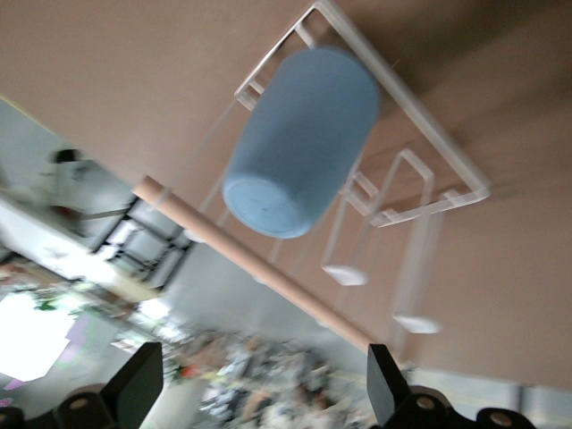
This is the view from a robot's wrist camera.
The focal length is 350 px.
Which is closer to the camera if you compare the point at 479,332 and the point at 333,144? Return JSON.

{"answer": "point at 333,144"}

In terms of depth, which comes first from the camera: the point at 542,117 or the point at 450,206? Return JSON.

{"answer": "point at 542,117"}

Quick one: depth of the point at 31,17? (Unit: metres) Return JSON.

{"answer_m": 0.374}

What depth does the camera see the point at 466,79 at? (Unit: metres) Return JSON.

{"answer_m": 0.239}

distance camera the point at 495,79
(Unit: metres) Return JSON.

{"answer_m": 0.232}

Calculate the distance from the point at 450,206 to the point at 31,17. (Unit: metres) Return JSON.

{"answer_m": 0.484}

